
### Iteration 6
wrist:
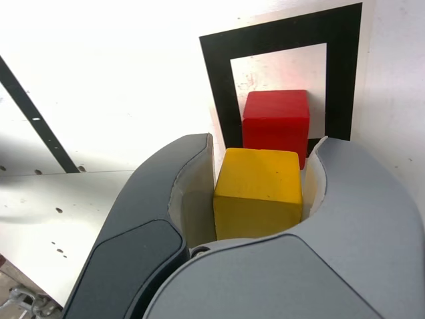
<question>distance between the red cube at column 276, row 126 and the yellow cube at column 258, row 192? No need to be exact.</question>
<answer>The yellow cube at column 258, row 192 lies at a distance from the red cube at column 276, row 126 of about 6 cm.</answer>
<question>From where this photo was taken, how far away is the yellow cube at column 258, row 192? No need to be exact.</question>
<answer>The z-distance from the camera to the yellow cube at column 258, row 192 is 11 cm.</answer>
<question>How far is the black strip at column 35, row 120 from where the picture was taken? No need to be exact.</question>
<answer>The z-distance from the camera to the black strip at column 35, row 120 is 25 cm.</answer>
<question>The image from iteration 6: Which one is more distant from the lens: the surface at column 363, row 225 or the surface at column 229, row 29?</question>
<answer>Out of the surface at column 363, row 225 and the surface at column 229, row 29, the one further from the camera is the surface at column 229, row 29.</answer>

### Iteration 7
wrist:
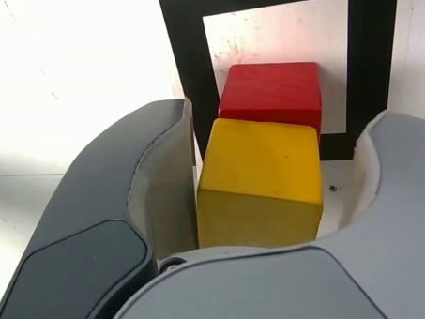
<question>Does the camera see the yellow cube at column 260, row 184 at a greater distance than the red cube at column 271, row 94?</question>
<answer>nope</answer>
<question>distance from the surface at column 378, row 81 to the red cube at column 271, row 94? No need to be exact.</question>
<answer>The straight-line distance between the surface at column 378, row 81 and the red cube at column 271, row 94 is 6 cm.</answer>

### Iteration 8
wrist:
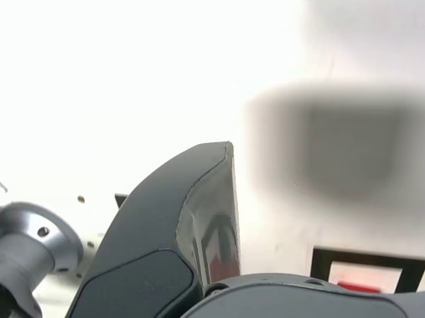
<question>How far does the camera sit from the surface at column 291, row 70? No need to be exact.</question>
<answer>The range from the camera to the surface at column 291, row 70 is 22 cm.</answer>
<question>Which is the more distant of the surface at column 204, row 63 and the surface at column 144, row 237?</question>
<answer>Comparing the surface at column 144, row 237 and the surface at column 204, row 63, the more distant object is the surface at column 204, row 63.</answer>
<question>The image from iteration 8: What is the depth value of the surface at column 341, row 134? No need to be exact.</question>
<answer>The photo places the surface at column 341, row 134 at a depth of 23 cm.</answer>
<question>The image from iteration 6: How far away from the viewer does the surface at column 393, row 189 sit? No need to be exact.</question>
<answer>Relative to the camera, the surface at column 393, row 189 sits at a depth of 7 cm.</answer>
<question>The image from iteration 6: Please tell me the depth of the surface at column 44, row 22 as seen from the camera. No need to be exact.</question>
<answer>From where the picture was taken, the surface at column 44, row 22 is about 19 cm away.</answer>
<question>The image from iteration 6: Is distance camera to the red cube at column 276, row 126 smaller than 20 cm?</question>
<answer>yep</answer>
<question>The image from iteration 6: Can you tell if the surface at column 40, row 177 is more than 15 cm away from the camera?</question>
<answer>yep</answer>
